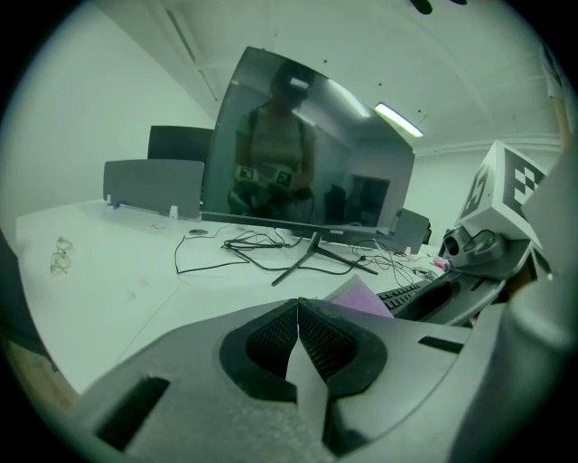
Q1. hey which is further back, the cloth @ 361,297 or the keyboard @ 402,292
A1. The keyboard

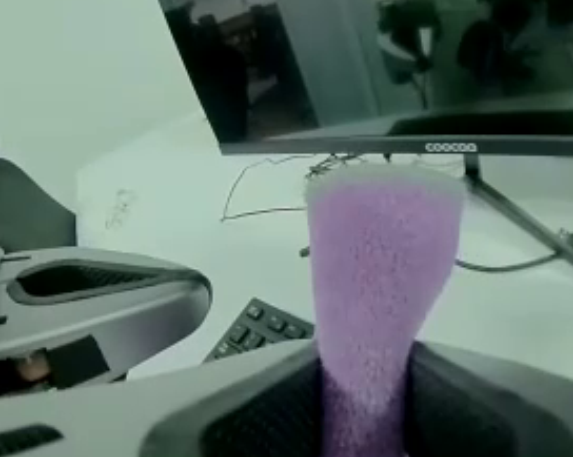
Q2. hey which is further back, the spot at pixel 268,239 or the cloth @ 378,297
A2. The spot at pixel 268,239

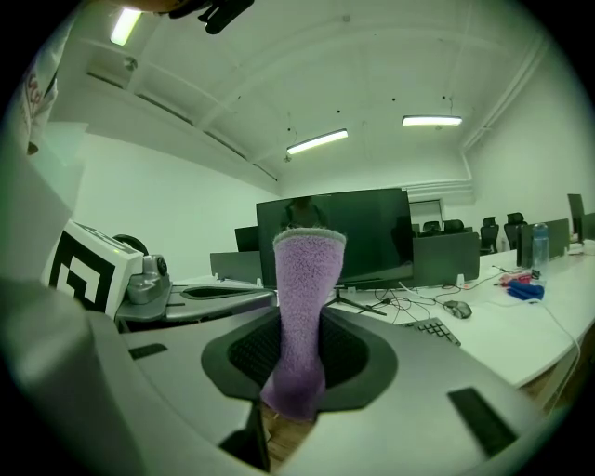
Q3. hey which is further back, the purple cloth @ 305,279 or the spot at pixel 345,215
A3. The spot at pixel 345,215

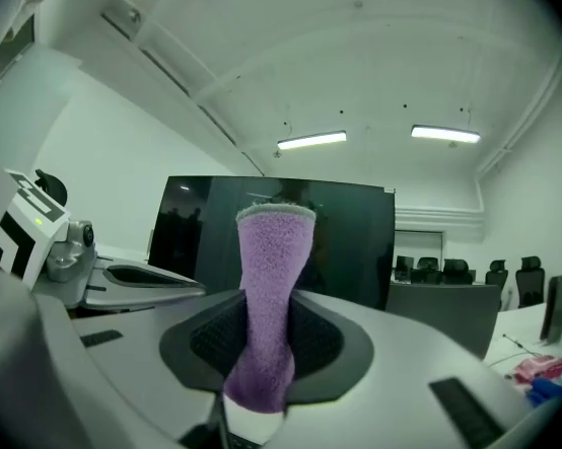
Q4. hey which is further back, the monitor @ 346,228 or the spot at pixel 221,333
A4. The monitor @ 346,228

